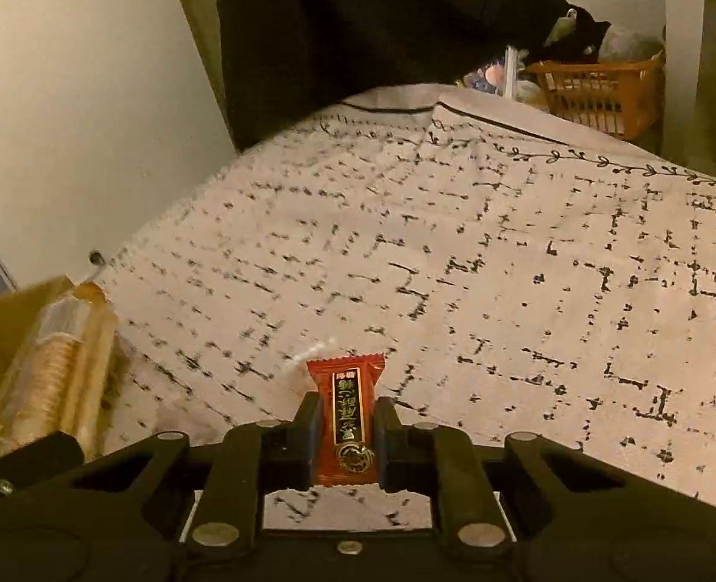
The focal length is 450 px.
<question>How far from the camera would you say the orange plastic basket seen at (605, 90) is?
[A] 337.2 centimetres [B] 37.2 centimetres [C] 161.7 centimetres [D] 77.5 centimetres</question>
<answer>B</answer>
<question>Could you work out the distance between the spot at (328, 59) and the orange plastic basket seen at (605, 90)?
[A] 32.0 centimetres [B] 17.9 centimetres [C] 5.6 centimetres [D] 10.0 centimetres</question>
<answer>A</answer>
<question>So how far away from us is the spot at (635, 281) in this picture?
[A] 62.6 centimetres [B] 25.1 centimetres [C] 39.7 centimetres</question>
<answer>B</answer>
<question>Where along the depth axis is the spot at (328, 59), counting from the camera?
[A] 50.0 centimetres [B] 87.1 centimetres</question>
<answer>A</answer>
